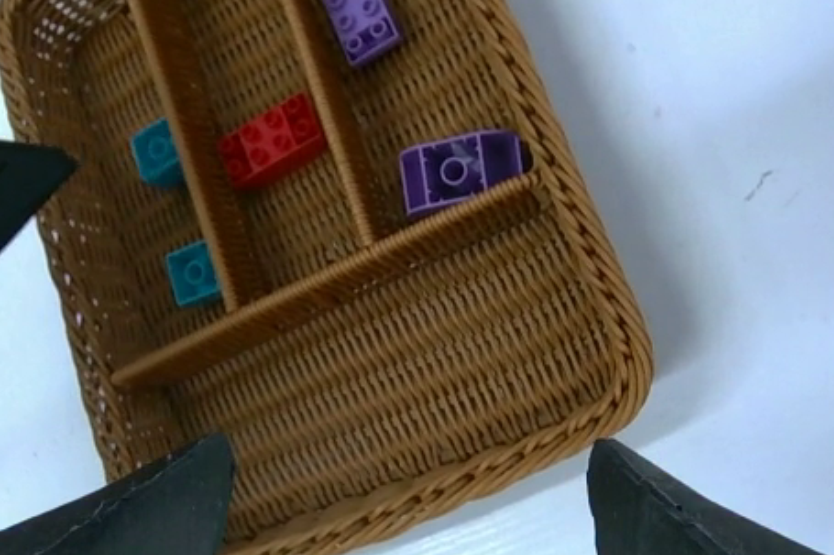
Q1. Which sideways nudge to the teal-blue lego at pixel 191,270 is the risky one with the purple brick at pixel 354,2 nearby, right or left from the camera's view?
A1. right

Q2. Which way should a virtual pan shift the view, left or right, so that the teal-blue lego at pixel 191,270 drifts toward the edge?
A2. right

